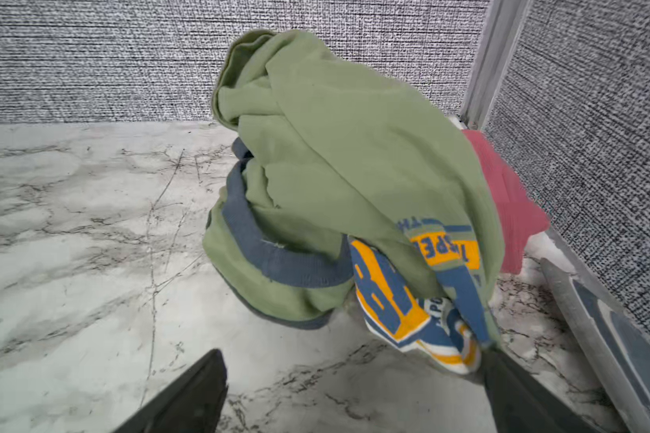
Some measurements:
To aim at the rose-red cloth located at (510, 201), where should the TCP go, across and up or down in centimetres? 11.4 to the right, then 0.9 up
Sideways distance, fingertips to the grey strip located at (603, 315) in centimetres? 16.6 to the right
tcp to the rose-red cloth located at (510, 201) along the approach axis, how far
Report lengths in centimetres. 11.4
